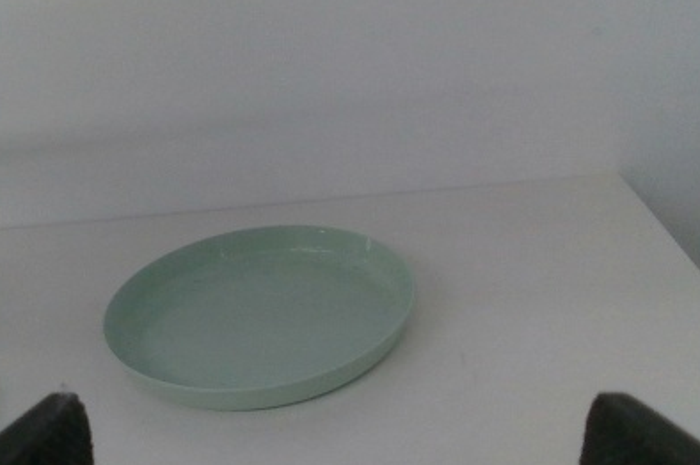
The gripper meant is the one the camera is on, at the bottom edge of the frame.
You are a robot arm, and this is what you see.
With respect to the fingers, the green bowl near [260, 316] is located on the left.
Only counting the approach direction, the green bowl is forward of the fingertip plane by 0.34 m.
